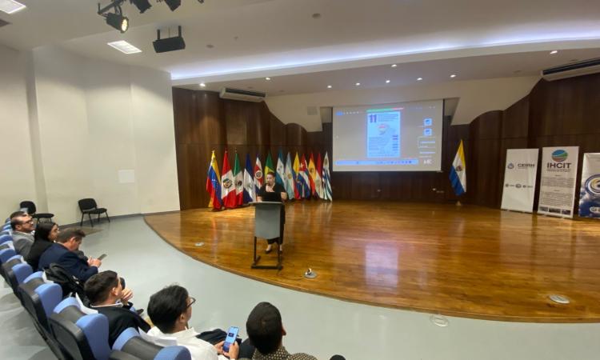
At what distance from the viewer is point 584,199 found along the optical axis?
5.80 meters

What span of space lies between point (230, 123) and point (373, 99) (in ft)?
15.6

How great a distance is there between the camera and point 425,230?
5082 millimetres

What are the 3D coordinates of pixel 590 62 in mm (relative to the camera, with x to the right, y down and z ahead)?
(6561, -2670, 5500)

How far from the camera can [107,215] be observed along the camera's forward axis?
6.26 meters

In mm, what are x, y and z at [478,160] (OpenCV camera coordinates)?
(5506, -606, 7520)

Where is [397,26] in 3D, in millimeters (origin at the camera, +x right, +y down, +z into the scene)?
(1868, -2960, 4672)

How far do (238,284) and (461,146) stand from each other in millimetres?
7578

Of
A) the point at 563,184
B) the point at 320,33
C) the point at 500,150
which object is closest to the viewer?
the point at 320,33

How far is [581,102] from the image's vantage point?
6004 millimetres

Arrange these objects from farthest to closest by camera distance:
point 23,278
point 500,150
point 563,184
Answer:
point 500,150 > point 563,184 > point 23,278

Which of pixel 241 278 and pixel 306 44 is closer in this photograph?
pixel 241 278

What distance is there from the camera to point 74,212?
5746 mm

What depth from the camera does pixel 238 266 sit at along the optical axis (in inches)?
137

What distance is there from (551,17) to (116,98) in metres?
9.58

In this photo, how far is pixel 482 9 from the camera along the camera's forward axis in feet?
13.5

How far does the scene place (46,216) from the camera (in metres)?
4.92

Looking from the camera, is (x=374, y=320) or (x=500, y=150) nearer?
(x=374, y=320)

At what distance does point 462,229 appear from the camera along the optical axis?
511 cm

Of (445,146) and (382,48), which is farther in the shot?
(445,146)

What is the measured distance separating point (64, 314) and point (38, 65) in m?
6.59

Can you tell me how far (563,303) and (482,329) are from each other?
1086 mm

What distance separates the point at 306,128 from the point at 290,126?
2.12 ft
